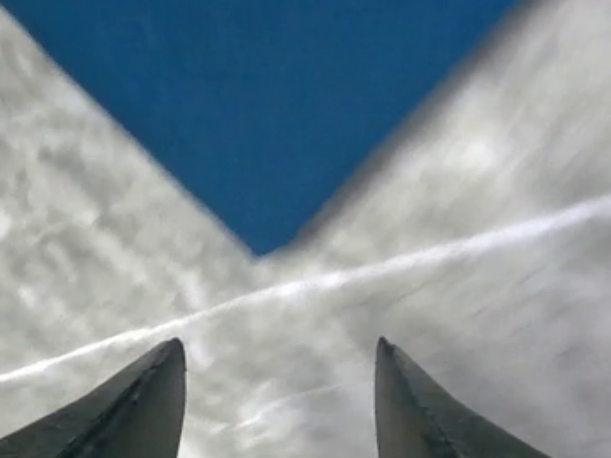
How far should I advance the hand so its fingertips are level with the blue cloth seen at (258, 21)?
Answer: Roughly 0.082 m ahead of the tips.
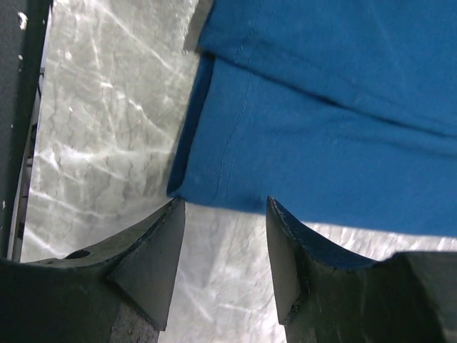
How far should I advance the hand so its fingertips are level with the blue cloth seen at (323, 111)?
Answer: Roughly 0.050 m ahead of the tips.
